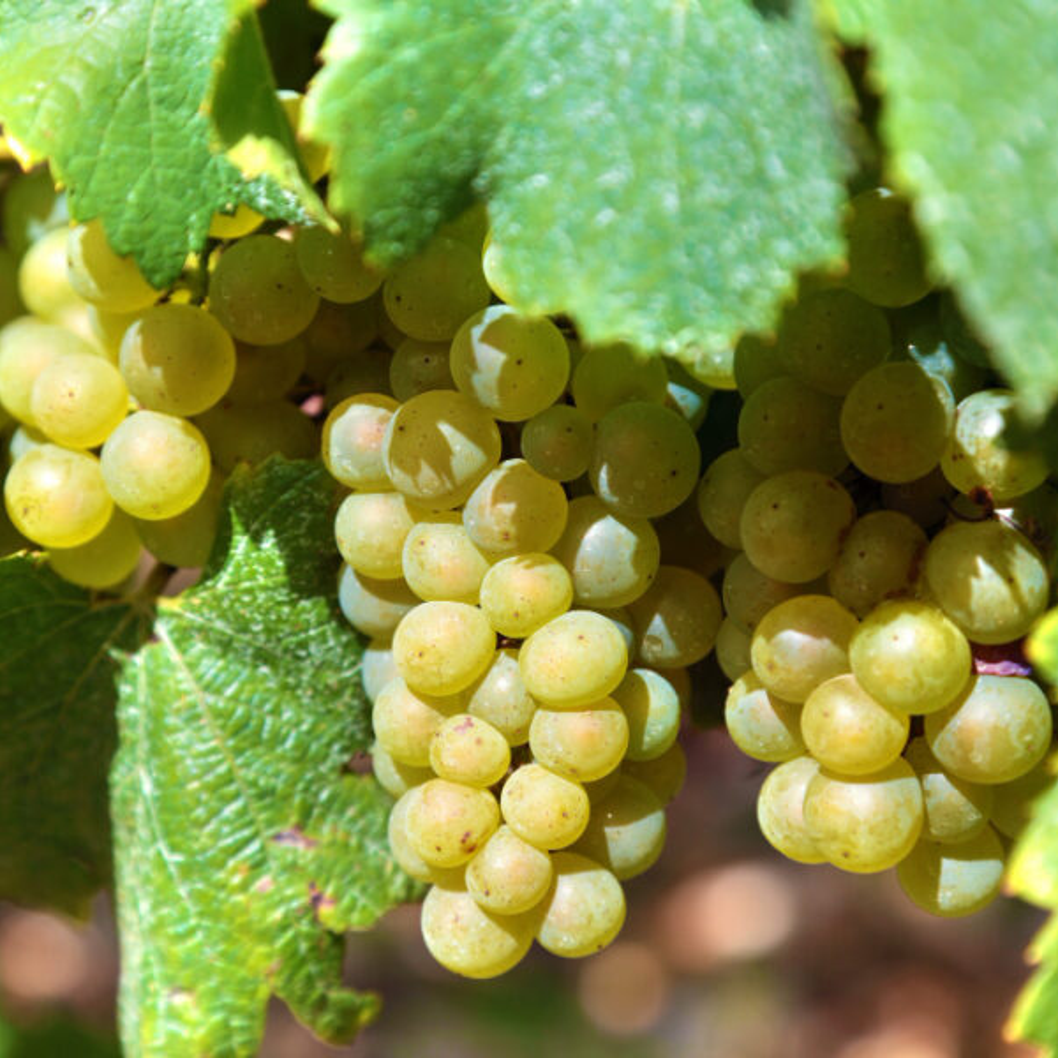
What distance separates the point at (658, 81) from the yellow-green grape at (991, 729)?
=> 0.082 m.
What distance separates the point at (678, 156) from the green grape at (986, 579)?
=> 0.059 m.
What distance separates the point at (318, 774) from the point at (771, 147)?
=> 0.118 m.
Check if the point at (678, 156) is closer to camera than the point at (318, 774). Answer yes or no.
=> Yes.
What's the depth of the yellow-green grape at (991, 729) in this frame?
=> 0.221 m.
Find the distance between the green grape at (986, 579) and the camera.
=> 0.218 m.
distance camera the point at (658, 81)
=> 0.211 m.
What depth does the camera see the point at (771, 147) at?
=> 0.209 m.
